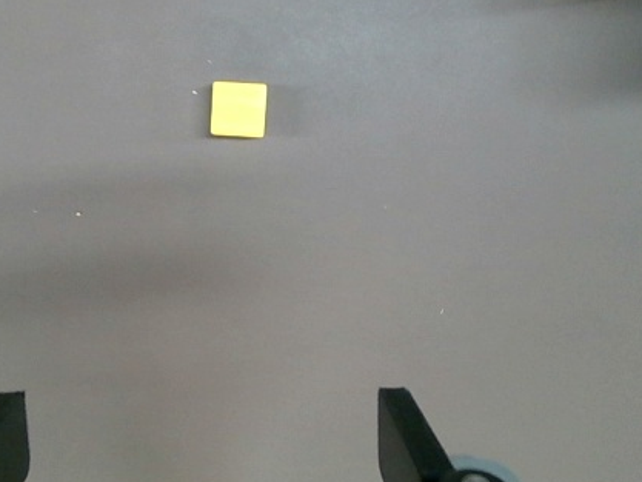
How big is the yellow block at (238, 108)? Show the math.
Actual size: about 4.9 cm
Edges: (237, 135), (240, 81)
Size in the image = sqrt((240 - 237)^2 + (135 - 81)^2) = 54 px
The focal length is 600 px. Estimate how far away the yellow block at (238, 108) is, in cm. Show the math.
Distance from the camera = focal length * actual size / size in the image = 600 * 4.9 / 54 = 54.4 cm
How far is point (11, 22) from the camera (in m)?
0.589
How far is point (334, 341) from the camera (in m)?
0.636
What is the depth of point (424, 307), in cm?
62.9
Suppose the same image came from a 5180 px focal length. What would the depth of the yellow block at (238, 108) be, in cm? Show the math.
Distance from the camera = focal length * actual size / size in the image = 5180 * 4.9 / 54 = 470.0 cm
